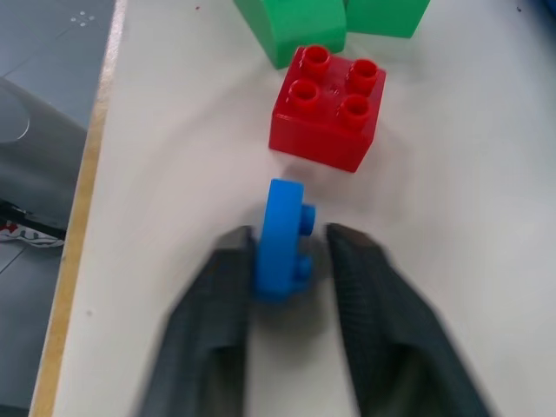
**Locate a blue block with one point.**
(281, 239)

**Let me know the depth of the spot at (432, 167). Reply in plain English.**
The spot at (432, 167) has a depth from the camera of 120 mm.

